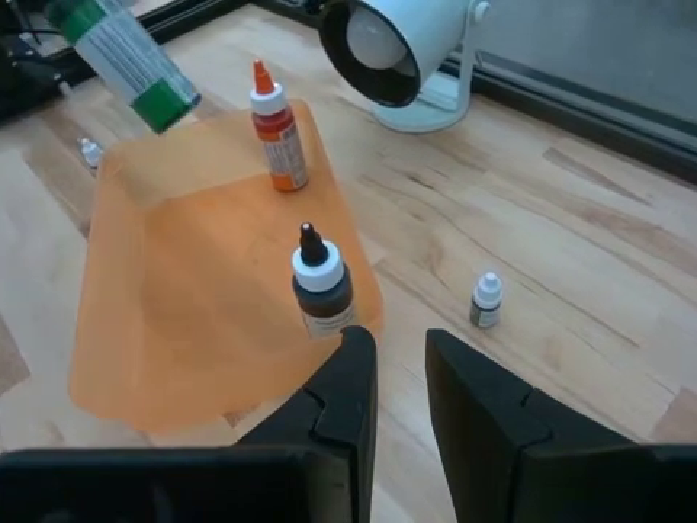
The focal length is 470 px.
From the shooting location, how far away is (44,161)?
540 millimetres

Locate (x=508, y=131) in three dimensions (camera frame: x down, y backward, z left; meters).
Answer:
(-0.131, -0.473, -0.162)

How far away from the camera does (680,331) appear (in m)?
0.315

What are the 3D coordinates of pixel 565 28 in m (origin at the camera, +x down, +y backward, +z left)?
(-1.105, -2.210, -1.029)

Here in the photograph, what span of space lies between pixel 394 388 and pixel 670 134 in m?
0.345

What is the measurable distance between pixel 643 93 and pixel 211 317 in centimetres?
204.4

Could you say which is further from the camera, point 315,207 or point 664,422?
point 315,207

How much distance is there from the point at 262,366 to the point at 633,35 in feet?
8.197

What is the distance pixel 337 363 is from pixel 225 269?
1.089 ft

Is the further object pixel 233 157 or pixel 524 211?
pixel 233 157

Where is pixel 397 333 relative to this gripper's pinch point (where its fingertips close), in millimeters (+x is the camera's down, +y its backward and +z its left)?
(33, -234, -23)

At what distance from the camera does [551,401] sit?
0.069 meters

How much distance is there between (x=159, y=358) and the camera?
353mm

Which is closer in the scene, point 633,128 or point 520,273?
point 520,273

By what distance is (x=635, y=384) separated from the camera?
296 mm

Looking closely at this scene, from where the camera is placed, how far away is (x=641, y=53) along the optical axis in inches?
78.39

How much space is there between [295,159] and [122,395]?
0.782 ft

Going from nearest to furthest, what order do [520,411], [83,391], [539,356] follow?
[520,411], [83,391], [539,356]

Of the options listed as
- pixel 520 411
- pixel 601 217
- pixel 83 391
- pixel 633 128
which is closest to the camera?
pixel 520 411

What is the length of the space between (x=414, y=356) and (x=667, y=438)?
159mm

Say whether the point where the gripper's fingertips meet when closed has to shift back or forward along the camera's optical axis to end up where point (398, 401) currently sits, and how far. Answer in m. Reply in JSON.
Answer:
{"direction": "forward", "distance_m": 0.200}

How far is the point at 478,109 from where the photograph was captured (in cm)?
50.2

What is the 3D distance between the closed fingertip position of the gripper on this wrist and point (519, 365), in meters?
0.235

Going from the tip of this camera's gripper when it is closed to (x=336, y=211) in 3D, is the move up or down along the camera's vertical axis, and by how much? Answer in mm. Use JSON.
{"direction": "up", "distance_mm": 64}

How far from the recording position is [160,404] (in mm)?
281

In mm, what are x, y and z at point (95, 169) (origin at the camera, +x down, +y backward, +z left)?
(-101, -518, 277)

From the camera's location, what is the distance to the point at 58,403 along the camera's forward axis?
1.111 feet
